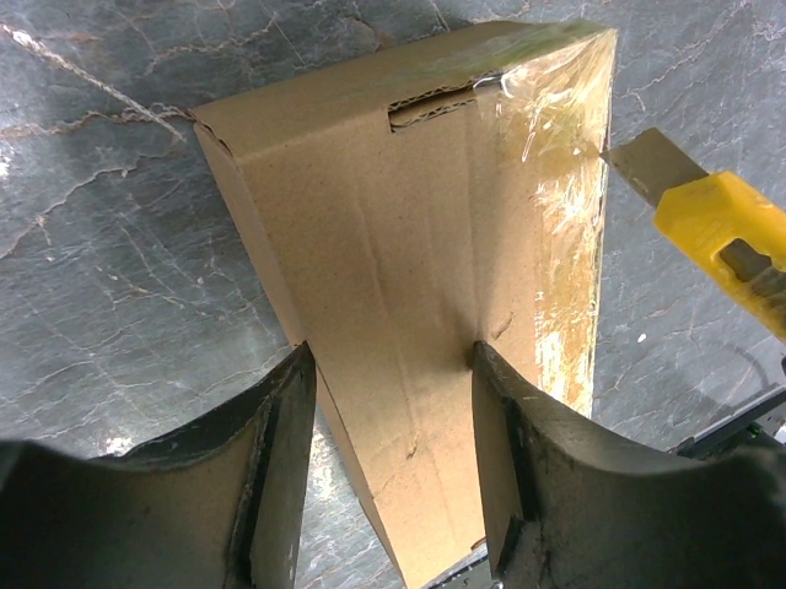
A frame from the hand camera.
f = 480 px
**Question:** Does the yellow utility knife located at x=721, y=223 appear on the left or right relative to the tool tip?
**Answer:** I'm going with right.

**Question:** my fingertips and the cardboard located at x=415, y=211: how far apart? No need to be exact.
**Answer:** 6 centimetres in a straight line.

